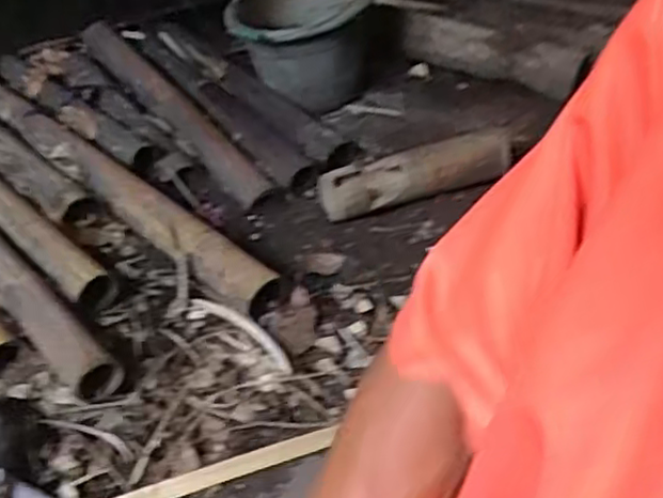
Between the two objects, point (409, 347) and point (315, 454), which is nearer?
point (409, 347)

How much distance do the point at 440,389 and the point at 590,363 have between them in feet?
0.312

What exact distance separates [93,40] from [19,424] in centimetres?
98.3

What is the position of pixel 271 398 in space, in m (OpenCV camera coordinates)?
(-0.075, 0.185, 0.906)

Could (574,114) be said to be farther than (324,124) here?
No

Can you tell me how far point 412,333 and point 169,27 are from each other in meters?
1.392

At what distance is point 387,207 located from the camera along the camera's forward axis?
1.254m

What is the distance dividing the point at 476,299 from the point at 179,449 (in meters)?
0.592

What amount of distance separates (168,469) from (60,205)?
0.477m

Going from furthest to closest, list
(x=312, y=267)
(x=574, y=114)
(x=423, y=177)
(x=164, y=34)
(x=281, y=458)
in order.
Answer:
(x=164, y=34) → (x=423, y=177) → (x=312, y=267) → (x=281, y=458) → (x=574, y=114)

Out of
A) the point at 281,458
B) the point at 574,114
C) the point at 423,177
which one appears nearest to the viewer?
the point at 574,114

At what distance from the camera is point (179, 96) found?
1390mm

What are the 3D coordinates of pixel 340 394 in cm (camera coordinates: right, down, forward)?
(0.9, 18.3, 92.5)

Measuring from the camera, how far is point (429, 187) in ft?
4.189

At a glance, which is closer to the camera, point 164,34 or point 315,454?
point 315,454

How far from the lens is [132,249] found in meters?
1.088

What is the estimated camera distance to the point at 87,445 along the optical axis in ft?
2.705

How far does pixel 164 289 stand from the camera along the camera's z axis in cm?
104.9

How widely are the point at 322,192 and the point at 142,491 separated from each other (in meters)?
0.628

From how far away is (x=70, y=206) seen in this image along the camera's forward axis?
3.570 ft

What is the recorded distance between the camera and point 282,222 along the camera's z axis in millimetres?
1230

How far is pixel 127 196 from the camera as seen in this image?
3.712ft

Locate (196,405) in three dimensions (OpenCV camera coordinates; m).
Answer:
(-0.166, 0.193, 0.890)
